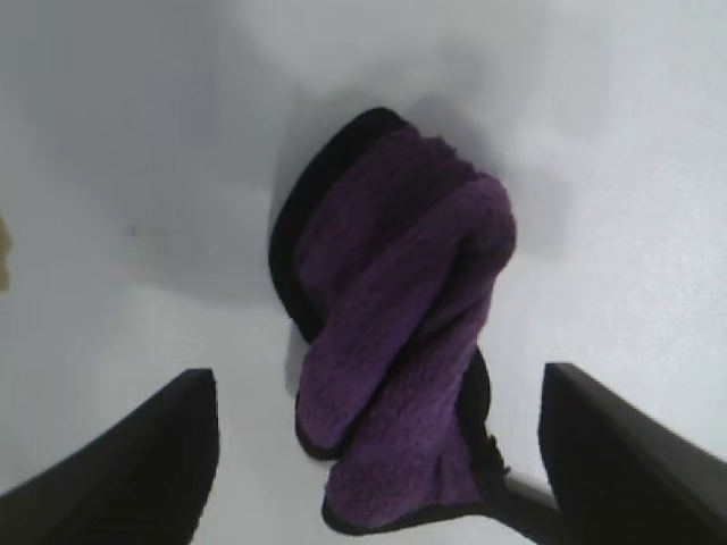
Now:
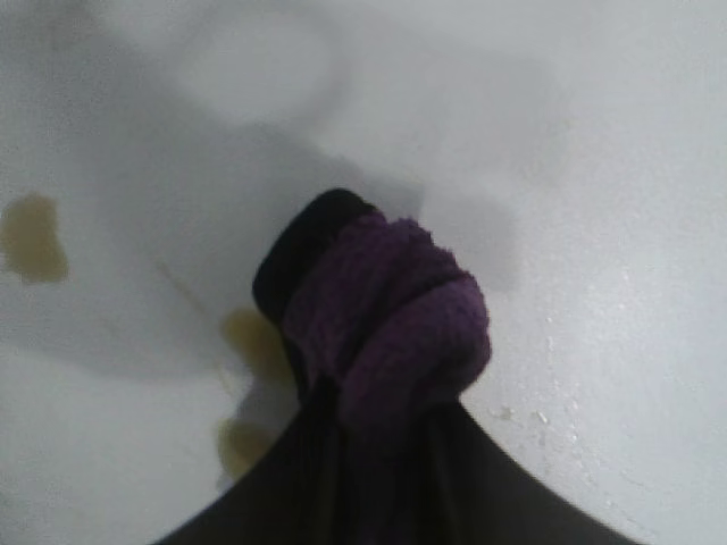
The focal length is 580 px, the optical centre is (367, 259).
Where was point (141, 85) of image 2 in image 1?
out of view
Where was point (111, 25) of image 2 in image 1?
out of view
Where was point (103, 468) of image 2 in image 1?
out of view
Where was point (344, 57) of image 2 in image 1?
out of view
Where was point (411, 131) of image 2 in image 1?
out of view
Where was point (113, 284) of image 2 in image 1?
out of view
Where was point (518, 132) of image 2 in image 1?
out of view
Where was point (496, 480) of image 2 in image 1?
on the gripper
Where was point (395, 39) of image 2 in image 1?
out of view
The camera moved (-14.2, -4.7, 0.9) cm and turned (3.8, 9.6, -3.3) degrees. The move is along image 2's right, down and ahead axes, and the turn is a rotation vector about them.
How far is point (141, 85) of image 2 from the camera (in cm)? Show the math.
Same point in image 1: out of view, so can't triangulate
Estimated depth: about 14.1 cm
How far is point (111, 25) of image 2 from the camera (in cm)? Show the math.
Same point in image 1: out of view, so can't triangulate
Estimated depth: about 13.9 cm
